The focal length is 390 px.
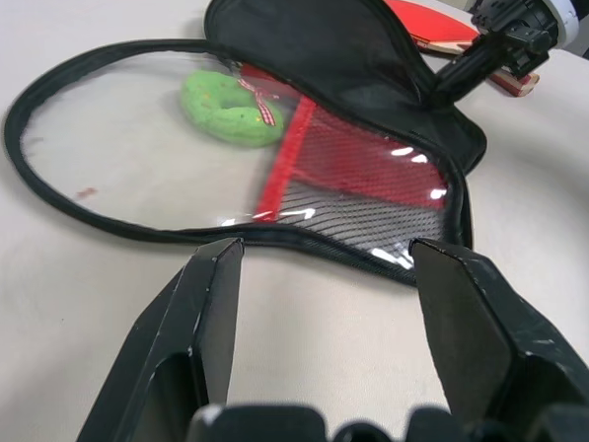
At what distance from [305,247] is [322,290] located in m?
0.024

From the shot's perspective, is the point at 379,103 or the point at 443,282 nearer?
the point at 443,282

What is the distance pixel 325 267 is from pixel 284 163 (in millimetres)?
75

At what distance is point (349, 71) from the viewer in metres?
0.333

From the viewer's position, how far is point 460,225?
0.236 m

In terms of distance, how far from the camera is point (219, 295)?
73 mm

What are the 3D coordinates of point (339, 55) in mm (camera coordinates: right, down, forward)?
(40, -146, 339)

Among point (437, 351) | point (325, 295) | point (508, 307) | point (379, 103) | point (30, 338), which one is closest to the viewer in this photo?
point (508, 307)

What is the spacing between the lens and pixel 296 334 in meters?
0.170

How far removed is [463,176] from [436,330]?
19.8 cm

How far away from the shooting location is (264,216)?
0.683 ft

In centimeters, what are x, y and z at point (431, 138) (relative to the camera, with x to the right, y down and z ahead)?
(10.6, -6.4, 29.9)

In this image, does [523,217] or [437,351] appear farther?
[523,217]

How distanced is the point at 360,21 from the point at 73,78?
240 mm

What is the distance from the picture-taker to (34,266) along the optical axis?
16.5 centimetres

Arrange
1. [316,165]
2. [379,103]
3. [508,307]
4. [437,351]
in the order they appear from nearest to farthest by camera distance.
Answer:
1. [508,307]
2. [437,351]
3. [316,165]
4. [379,103]

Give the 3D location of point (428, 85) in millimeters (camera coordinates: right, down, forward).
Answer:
(114, -115, 325)

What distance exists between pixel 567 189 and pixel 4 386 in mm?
373

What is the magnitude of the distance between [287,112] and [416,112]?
0.122 m

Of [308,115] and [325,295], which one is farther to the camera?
[308,115]

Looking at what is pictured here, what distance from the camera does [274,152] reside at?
249 mm

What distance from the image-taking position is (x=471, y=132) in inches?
12.65

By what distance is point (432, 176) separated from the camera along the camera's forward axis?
264mm
